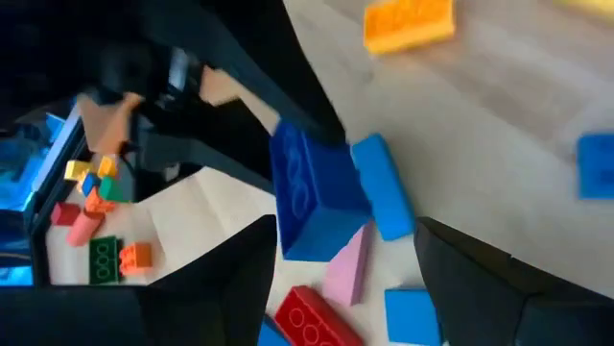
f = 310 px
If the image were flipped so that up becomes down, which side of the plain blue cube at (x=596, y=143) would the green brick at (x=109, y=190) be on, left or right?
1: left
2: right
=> 1: left
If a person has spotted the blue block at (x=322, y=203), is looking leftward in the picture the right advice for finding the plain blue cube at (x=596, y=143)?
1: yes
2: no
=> 2: no
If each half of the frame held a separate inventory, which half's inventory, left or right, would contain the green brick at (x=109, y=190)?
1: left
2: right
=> 1: left
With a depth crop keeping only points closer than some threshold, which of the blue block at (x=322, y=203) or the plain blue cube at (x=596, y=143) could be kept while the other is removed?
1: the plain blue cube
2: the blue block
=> 2: the blue block
